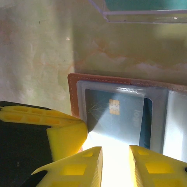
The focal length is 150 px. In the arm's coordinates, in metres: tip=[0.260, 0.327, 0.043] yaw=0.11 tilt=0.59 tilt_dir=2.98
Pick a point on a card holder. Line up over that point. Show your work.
Card holder: at (100, 78)
Going straight down, the gripper lands at: (128, 139)
Offset right in the image ≈ -0.030 m
Offset up in the image ≈ 0.040 m
Image right, in the arm's axes = (cos(yaw), sin(yaw)) = (cos(0.11), sin(0.11)) = (0.994, 0.110)
Image up, in the arm's axes = (-sin(yaw), cos(yaw)) = (-0.110, 0.994)
Move = offset right * image right + offset up * image up = -0.030 * (0.994, 0.110) + 0.040 * (-0.110, 0.994) = (-0.034, 0.036) m
New position = tip + move = (0.260, 0.327) + (-0.034, 0.036) = (0.226, 0.363) m
Length of the move = sqrt((-0.034)^2 + 0.036^2) = 0.050 m
Lined up before the move (within 0.02 m)? 0.050 >= 0.02, so no
